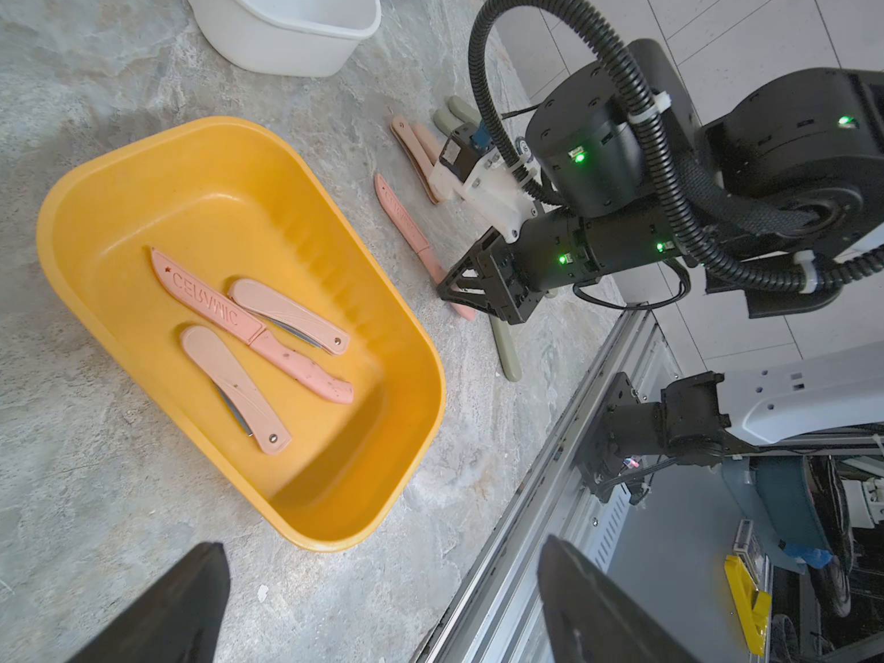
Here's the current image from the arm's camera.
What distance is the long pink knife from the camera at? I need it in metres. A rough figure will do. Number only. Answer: 0.39
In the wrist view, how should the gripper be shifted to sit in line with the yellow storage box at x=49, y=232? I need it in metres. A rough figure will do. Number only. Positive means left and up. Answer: +0.15, +0.05
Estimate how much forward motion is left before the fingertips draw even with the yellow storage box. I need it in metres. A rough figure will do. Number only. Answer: 0.11
